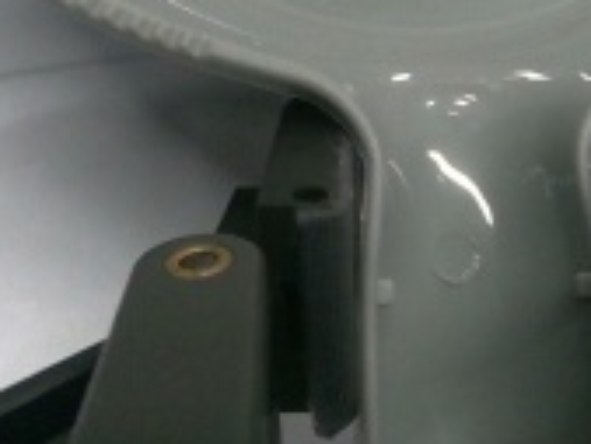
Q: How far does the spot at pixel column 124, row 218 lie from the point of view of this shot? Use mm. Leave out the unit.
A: 126
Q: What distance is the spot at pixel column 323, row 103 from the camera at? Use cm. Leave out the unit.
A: 9.8
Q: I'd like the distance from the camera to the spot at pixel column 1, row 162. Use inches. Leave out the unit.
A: 5.0
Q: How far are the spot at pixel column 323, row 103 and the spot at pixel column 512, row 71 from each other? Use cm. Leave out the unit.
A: 2.9
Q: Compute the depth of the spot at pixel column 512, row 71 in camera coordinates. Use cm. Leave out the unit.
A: 10.5
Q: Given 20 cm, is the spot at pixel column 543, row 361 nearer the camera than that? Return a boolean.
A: True
